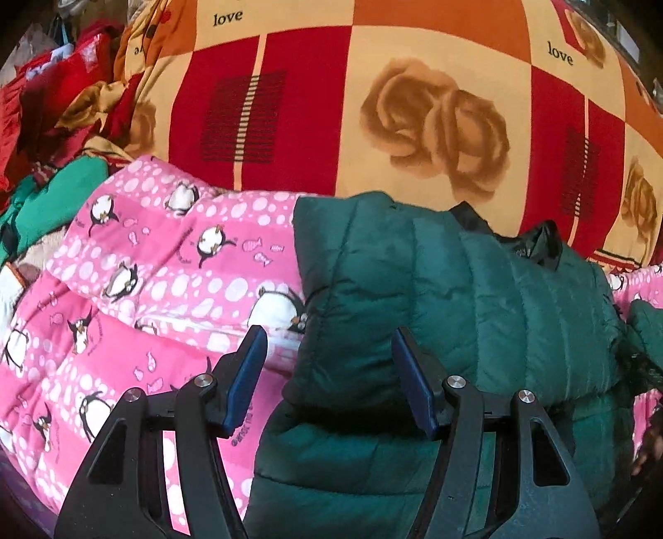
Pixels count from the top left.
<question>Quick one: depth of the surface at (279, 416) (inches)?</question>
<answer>5.1 in</answer>
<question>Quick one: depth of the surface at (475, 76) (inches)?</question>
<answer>8.4 in</answer>
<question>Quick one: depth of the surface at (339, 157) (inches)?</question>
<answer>11.5 in</answer>
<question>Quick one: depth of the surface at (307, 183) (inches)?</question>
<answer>12.1 in</answer>
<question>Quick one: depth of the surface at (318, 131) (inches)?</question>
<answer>11.2 in</answer>
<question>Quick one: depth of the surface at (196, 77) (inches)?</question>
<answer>10.8 in</answer>
